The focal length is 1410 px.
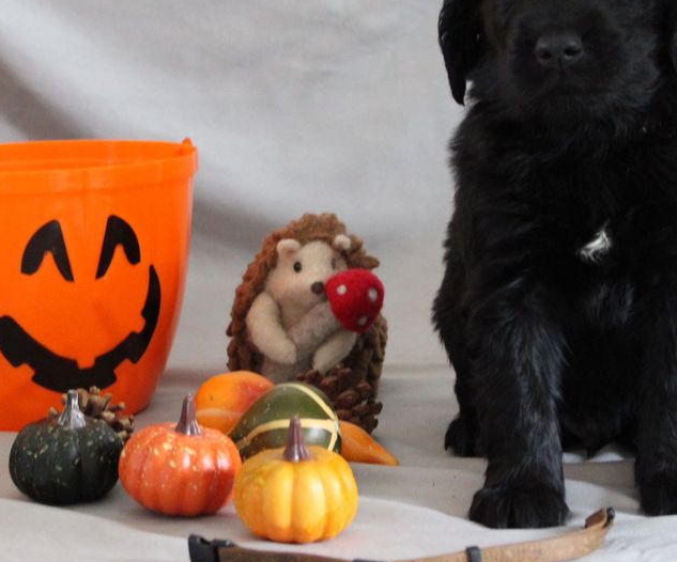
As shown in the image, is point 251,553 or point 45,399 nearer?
point 251,553

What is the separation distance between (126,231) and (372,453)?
1.82 feet

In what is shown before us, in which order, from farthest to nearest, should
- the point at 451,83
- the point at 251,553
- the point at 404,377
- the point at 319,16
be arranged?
the point at 319,16
the point at 404,377
the point at 451,83
the point at 251,553

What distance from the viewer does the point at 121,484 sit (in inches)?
79.9

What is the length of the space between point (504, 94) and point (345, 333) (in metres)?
0.58

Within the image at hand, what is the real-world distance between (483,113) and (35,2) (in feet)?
5.09

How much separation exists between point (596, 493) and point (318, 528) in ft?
1.46

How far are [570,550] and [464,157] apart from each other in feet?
2.02

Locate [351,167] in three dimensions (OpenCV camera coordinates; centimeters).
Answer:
(3, -27, 339)

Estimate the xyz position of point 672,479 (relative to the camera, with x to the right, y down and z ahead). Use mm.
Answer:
(444, 264, 1894)

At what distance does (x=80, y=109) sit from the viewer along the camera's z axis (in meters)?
3.20

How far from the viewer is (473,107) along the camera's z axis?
2.06 meters

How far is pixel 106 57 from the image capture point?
3.28m

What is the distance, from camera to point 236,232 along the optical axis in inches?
132

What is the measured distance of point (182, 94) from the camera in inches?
131

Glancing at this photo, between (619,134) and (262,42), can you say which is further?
(262,42)

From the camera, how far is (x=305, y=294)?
92.1 inches

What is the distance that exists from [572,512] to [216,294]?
1516mm

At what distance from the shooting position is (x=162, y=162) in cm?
234

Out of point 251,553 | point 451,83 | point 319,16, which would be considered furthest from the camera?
point 319,16

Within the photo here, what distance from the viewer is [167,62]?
3330mm

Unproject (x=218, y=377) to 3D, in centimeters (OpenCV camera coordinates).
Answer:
(-19, 15, 221)

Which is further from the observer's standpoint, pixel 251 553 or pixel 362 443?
pixel 362 443
